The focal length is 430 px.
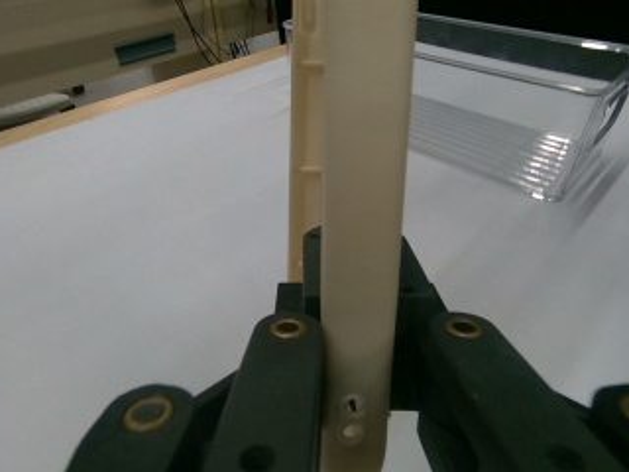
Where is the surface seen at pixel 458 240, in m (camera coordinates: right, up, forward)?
(0.084, -0.003, 0.251)

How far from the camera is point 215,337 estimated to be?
20.1 cm

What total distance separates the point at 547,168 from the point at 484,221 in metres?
0.07

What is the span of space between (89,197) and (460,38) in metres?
0.31

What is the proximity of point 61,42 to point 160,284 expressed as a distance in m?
1.35

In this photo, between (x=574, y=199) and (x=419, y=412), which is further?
(x=574, y=199)

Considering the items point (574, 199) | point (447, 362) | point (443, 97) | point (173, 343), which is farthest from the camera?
point (443, 97)

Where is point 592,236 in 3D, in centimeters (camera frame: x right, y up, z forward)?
(16.3, -0.1, 25.1)

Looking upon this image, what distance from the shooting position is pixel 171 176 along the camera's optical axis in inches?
12.45

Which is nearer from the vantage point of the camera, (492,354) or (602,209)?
(492,354)

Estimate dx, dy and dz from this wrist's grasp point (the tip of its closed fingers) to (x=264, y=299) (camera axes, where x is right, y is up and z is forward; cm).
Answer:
(-3.3, -2.5, 10.5)

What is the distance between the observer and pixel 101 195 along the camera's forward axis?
0.978ft

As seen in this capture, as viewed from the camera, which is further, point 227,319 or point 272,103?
point 272,103

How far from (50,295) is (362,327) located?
0.21m

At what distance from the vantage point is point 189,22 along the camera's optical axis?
146.4 centimetres

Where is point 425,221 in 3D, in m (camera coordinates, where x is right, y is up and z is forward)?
(0.069, 0.009, 0.267)

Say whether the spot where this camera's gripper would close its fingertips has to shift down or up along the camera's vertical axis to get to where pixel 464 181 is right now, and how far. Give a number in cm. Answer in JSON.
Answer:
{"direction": "up", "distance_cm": 4.5}

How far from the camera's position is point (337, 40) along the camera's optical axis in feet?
0.19

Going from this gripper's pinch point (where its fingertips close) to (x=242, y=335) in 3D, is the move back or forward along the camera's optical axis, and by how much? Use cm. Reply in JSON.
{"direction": "forward", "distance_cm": 8.8}

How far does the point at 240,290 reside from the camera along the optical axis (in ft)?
0.74

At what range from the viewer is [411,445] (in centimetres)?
16.1

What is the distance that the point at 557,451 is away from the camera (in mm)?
48

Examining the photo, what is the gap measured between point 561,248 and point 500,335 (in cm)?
20.5

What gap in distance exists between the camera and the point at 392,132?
0.06m

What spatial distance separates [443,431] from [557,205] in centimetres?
25.3

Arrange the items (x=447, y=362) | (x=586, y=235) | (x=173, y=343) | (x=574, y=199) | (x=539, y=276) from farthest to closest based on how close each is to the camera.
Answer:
(x=574, y=199), (x=586, y=235), (x=539, y=276), (x=173, y=343), (x=447, y=362)

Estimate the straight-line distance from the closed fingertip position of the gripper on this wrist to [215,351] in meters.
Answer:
0.11
